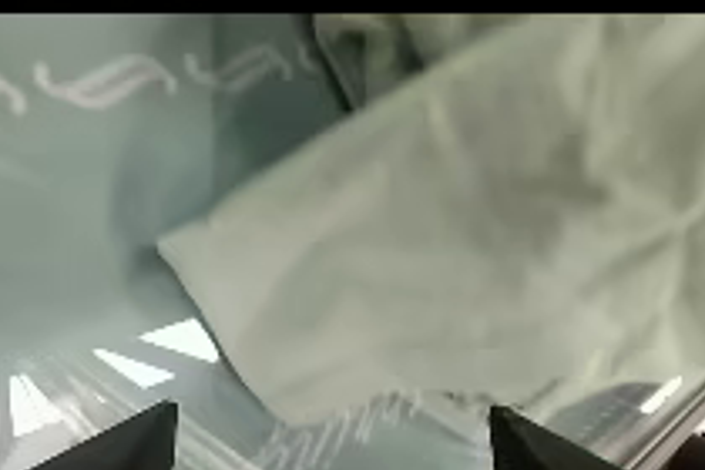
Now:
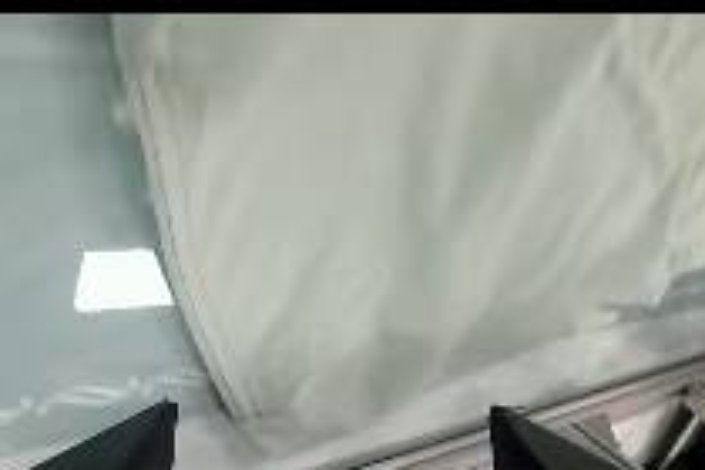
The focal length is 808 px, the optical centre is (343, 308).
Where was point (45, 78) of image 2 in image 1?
out of view
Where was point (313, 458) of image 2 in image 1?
out of view
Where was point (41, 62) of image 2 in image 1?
out of view
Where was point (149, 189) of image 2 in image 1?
out of view
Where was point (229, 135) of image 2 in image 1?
out of view
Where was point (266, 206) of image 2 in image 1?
out of view
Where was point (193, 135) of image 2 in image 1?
out of view
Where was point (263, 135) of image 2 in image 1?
out of view
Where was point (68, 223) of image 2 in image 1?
out of view
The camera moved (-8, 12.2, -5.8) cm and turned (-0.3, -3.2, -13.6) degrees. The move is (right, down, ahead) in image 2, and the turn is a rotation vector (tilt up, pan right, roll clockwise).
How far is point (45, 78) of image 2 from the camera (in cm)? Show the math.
In image 1: out of view, so can't triangulate
Depth by eye ≈ 19.8 cm
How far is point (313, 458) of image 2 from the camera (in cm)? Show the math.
In image 1: out of view, so can't triangulate
Depth by eye ≈ 35.6 cm
